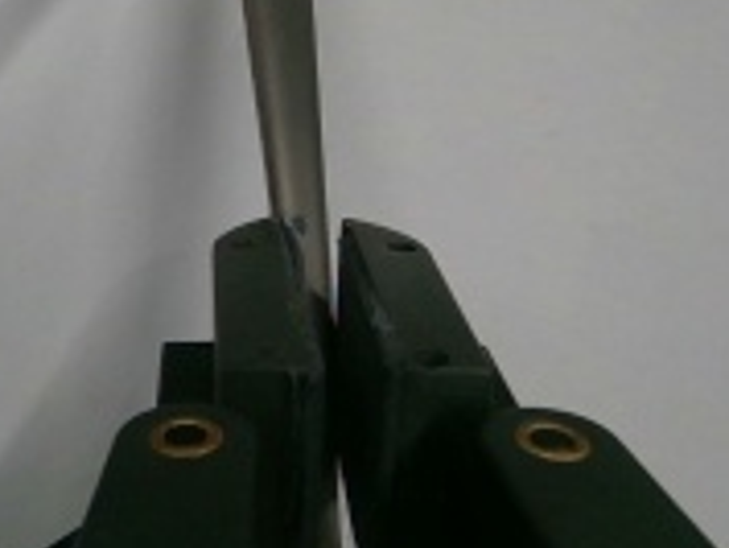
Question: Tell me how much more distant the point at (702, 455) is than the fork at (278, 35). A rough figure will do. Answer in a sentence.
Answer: How much farther the point at (702, 455) is than the fork at (278, 35) from the camera: 37mm.

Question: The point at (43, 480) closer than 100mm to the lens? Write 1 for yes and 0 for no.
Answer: 0

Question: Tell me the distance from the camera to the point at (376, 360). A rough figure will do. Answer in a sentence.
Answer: From the look of it, the point at (376, 360) is 80mm from the camera.

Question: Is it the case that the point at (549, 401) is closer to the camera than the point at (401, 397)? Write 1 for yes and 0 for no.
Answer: 0

